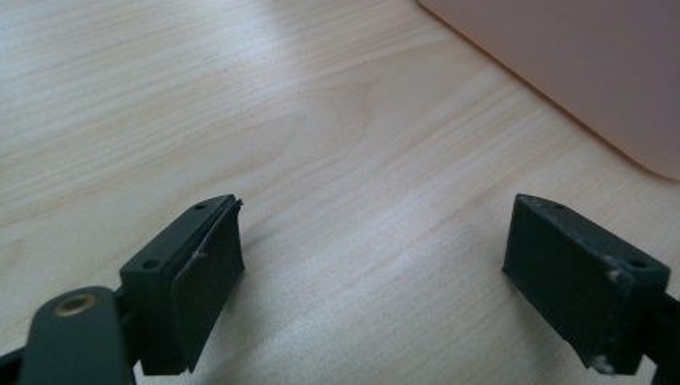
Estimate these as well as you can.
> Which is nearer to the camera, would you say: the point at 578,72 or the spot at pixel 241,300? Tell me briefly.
That would be the spot at pixel 241,300.
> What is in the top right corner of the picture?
A flat, pinkish object with a rounded corner
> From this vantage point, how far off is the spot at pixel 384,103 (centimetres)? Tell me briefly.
The camera is 13.5 centimeters from the spot at pixel 384,103.
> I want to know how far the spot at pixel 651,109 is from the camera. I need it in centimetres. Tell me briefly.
10.9 centimeters from the camera.
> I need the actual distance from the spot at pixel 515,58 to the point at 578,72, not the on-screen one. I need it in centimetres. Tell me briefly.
roughly 2.4 centimeters
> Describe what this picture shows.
The two dark fingers of an open gripper are over a pale wood-grain surface, with nothing between them and part of a pinkish item at the edge of the view.
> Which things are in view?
Two dark gripper fingers, a light wood-grain surface and part of a flat pinkish object.
